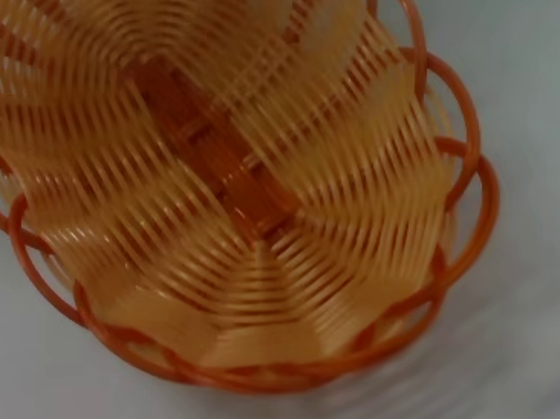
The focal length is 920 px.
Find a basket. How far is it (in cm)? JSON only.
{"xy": [230, 170], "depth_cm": 26.8}
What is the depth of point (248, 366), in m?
0.21
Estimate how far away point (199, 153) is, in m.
0.27
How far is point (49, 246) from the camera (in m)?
0.23
